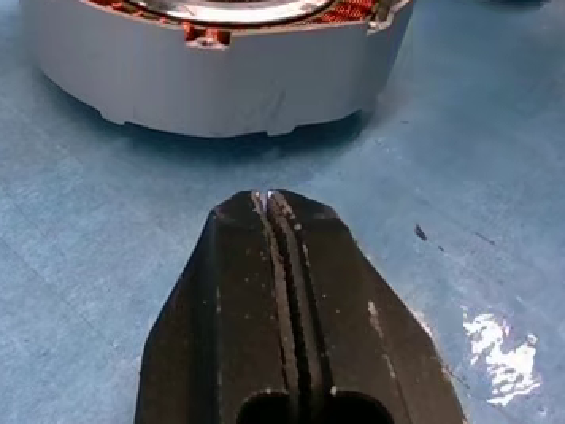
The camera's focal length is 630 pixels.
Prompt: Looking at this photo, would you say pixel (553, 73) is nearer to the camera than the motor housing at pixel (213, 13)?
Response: no

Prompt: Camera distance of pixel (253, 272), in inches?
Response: 2.9 in

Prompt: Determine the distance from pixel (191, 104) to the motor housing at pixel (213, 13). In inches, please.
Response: 1.0 in

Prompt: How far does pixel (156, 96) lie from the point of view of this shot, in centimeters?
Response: 12.5 cm

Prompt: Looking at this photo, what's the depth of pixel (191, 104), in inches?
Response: 5.0 in

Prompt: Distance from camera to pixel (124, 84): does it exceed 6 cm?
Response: yes

